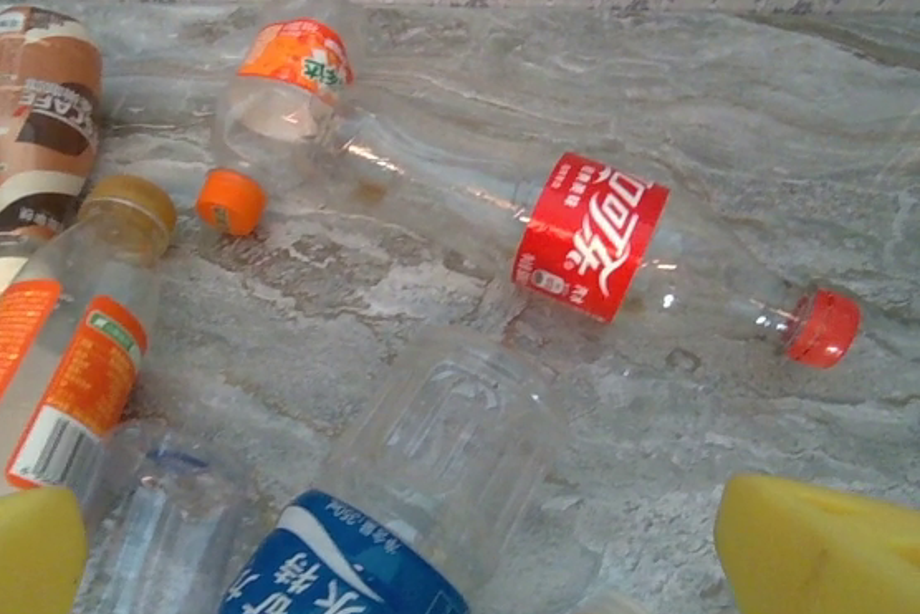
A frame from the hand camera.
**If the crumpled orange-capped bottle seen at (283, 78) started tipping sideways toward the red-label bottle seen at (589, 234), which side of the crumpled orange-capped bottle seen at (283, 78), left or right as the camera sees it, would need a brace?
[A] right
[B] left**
A

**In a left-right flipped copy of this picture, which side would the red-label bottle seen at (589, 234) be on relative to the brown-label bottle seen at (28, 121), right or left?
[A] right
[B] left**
B

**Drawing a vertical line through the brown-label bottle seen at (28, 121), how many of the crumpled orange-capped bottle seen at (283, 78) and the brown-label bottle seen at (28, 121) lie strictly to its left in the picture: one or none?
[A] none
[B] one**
A

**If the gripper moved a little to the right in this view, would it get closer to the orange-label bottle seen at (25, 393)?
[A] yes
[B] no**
B

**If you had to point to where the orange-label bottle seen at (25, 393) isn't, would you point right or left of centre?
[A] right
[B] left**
A

